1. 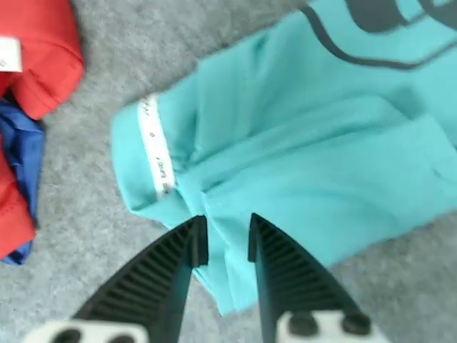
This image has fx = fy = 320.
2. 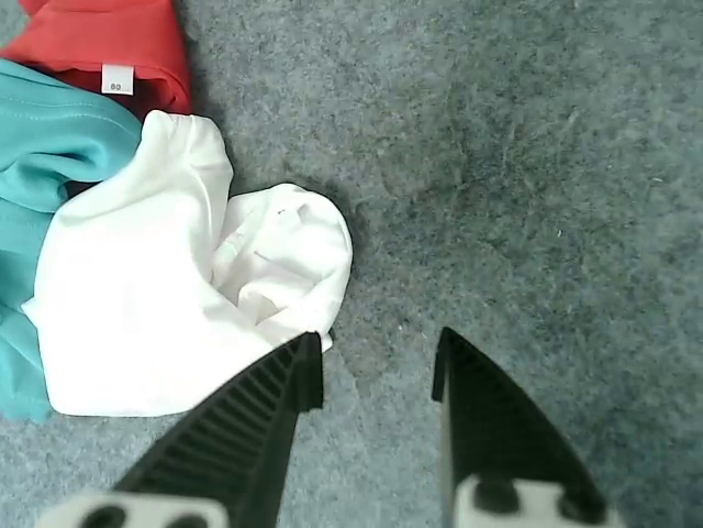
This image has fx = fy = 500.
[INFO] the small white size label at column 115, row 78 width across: 0.014 m
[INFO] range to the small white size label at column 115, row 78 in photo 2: 0.224 m
